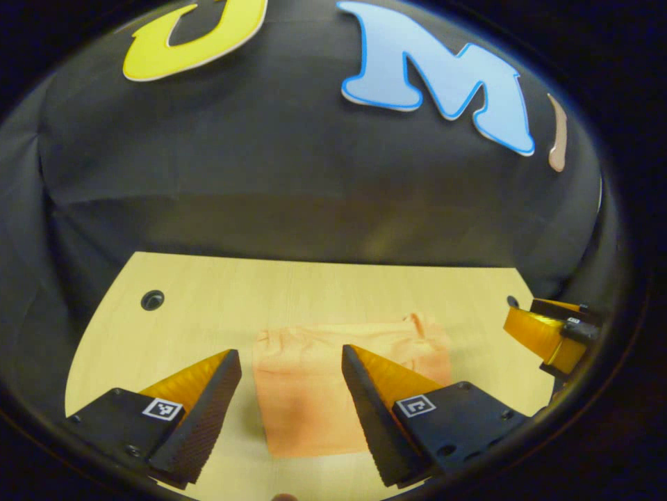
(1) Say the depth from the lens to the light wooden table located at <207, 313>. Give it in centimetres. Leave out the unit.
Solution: 35.8
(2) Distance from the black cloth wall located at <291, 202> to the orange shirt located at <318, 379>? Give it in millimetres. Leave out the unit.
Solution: 352
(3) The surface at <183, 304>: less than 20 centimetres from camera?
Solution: No
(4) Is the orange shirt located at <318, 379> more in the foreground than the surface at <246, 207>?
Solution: Yes
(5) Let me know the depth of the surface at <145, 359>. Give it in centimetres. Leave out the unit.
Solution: 25.3
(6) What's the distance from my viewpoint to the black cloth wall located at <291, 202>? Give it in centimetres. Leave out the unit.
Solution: 37.7
